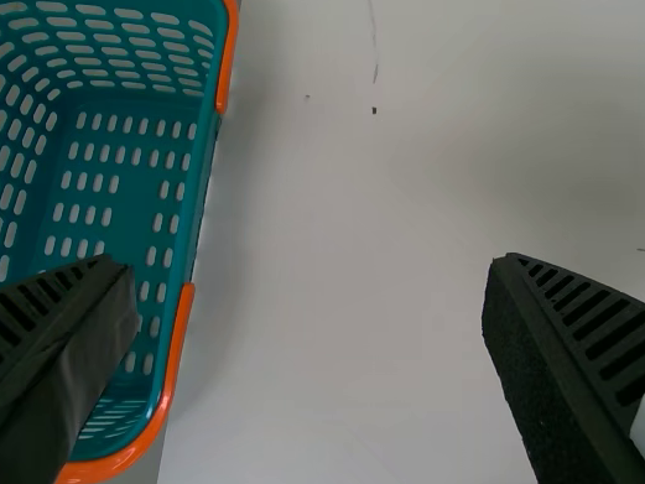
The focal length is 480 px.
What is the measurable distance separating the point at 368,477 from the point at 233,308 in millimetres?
158

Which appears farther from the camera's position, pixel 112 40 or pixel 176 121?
pixel 176 121

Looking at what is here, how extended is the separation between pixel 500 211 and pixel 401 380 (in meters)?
0.159

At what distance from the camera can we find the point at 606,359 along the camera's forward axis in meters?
0.077

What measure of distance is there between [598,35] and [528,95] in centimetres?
9.8

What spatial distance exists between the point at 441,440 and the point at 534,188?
0.215 m

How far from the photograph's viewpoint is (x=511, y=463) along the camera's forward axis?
0.354 metres

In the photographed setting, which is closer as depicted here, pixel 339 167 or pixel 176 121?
pixel 339 167

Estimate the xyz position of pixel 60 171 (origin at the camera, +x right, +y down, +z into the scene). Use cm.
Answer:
(-29.0, -7.8, 54.2)

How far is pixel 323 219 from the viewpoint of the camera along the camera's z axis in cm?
39.0

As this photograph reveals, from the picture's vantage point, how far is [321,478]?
1.153ft

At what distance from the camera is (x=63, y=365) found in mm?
83

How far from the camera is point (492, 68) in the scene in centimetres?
41.9

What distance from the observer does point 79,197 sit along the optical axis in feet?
1.765

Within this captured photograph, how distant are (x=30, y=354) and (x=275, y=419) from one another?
300 millimetres

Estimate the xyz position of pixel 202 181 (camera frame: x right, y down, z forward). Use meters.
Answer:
(-0.085, -0.043, 0.345)

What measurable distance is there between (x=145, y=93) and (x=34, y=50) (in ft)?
0.366

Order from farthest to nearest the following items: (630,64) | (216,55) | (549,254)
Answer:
(630,64) → (549,254) → (216,55)

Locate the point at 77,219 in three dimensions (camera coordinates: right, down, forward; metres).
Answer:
(-0.266, -0.024, 0.533)

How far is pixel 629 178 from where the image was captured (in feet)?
1.310

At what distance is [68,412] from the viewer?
0.087m

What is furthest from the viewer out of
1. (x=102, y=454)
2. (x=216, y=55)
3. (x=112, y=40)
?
(x=112, y=40)

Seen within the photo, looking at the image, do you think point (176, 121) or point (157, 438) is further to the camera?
point (176, 121)
